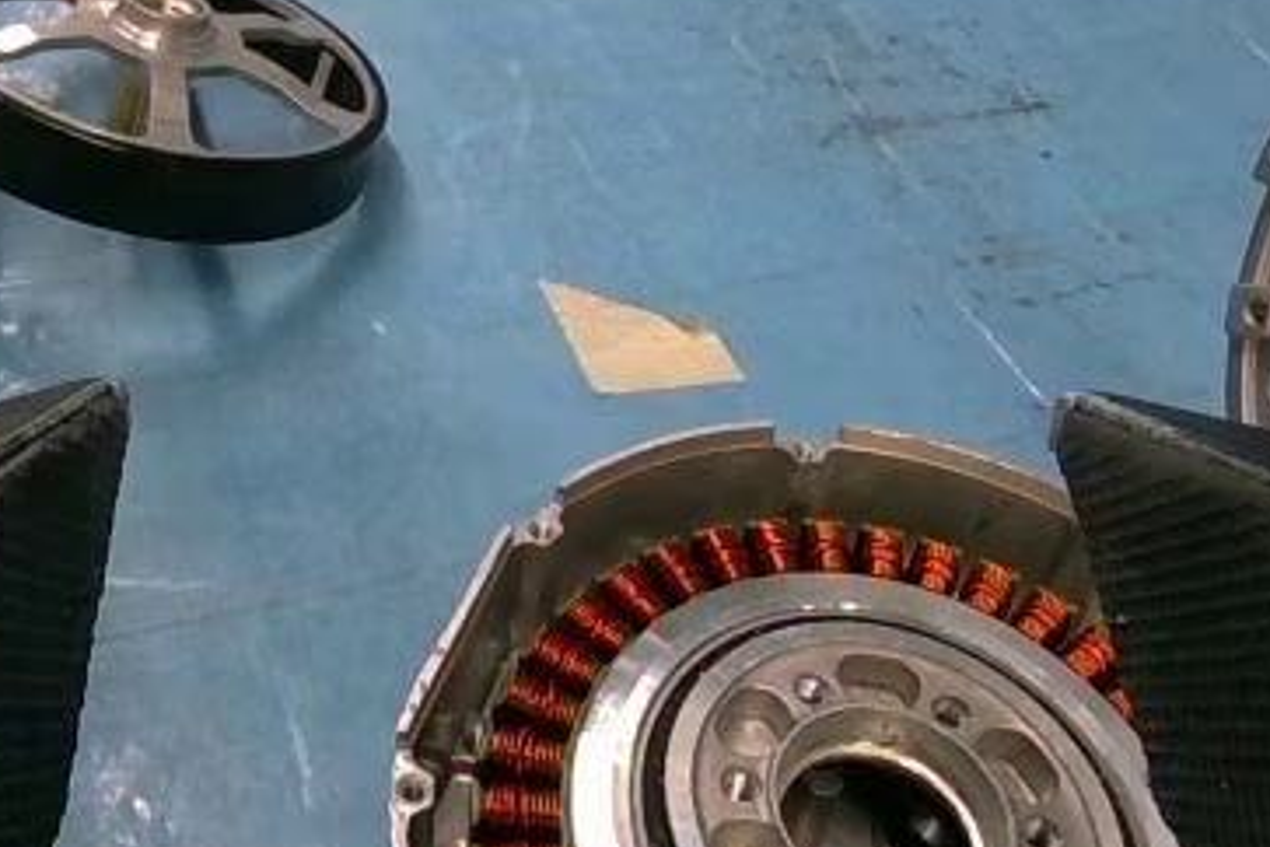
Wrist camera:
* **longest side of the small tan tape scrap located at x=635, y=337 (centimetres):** 2.9
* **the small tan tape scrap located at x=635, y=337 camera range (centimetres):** 22.6
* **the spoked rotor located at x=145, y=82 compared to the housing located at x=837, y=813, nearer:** housing
